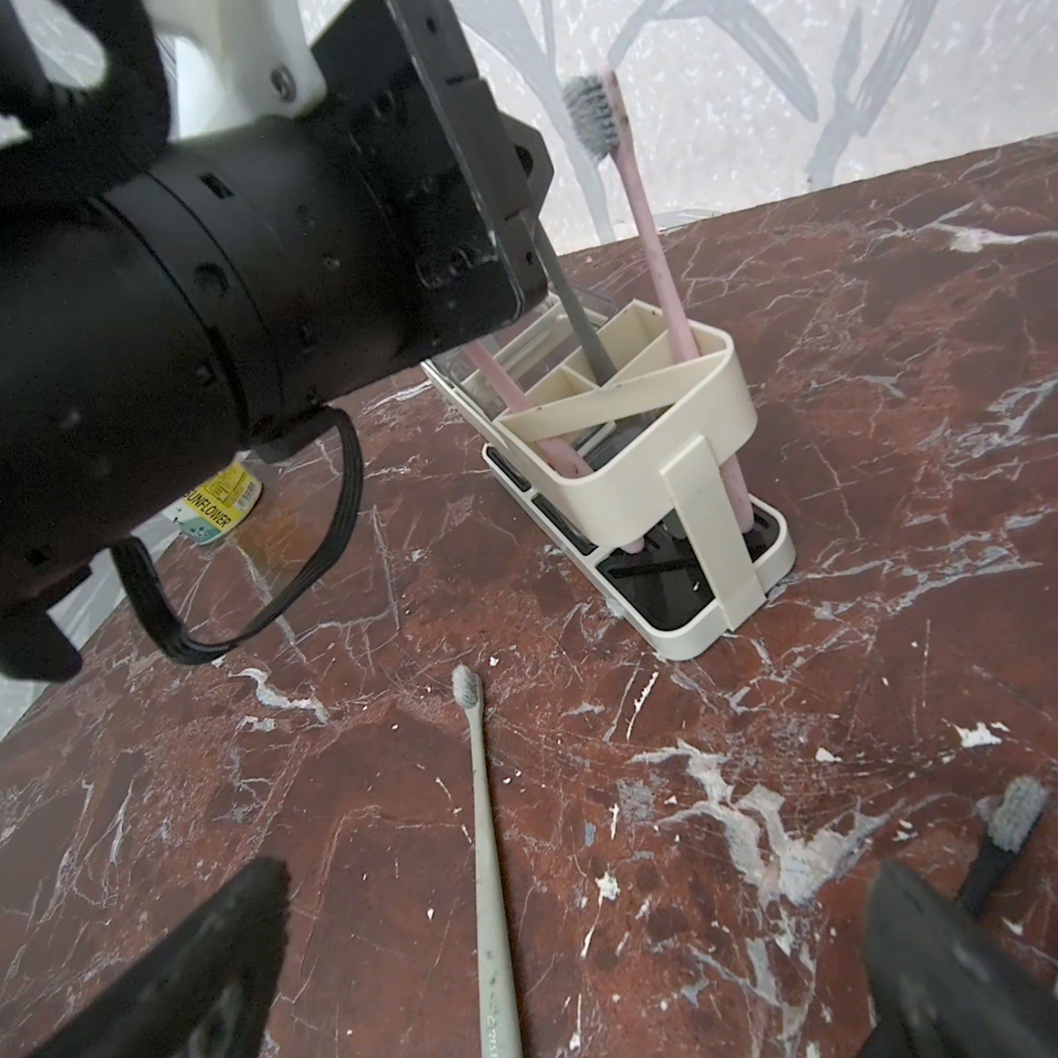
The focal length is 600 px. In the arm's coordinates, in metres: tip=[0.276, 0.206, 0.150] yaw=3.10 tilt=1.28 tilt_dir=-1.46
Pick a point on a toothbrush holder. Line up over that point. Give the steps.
Toothbrush holder: pixel (696, 483)
Where the gripper would land: (775, 1032)
Error right in the picture ~ 0.022 m (measured in the arm's xy plane; from this camera angle, the point appears left of the landing spot)
Error up in the picture ~ 0.139 m
Picture right, in the arm's axes = (cos(yaw), sin(yaw)) = (cos(3.10), sin(3.10)) = (-0.999, 0.042)
Picture up, in the arm's axes = (-sin(yaw), cos(yaw)) = (-0.042, -0.999)
Move = error right * picture right + error up * picture up = 0.022 * (-0.999, 0.042) + 0.139 * (-0.042, -0.999) = (-0.028, -0.138) m
New position = tip + move = (0.276, 0.206) + (-0.028, -0.138) = (0.248, 0.068) m
Distance to move = sqrt((-0.028)**2 + (-0.138)**2) = 0.141 m
Lined up before moving (within 0.02 m)? 0.141 >= 0.02, so no
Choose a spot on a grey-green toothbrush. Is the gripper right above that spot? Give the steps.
Grey-green toothbrush: pixel (482, 835)
Where the gripper would land: (775, 1032)
Error right in the picture ~ -0.108 m
Error up in the picture ~ 0.068 m
Picture right, in the arm's axes = (cos(yaw), sin(yaw)) = (cos(3.10), sin(3.10)) = (-0.999, 0.042)
Picture up, in the arm's axes = (-sin(yaw), cos(yaw)) = (-0.042, -0.999)
Move = error right * picture right + error up * picture up = -0.108 * (-0.999, 0.042) + 0.068 * (-0.042, -0.999) = (0.105, -0.072) m
New position = tip + move = (0.276, 0.206) + (0.105, -0.072) = (0.381, 0.134) m
Distance to move = sqrt(0.105**2 + (-0.072)**2) = 0.127 m
Lined up (within 0.02 m)? 0.127 >= 0.02, so no
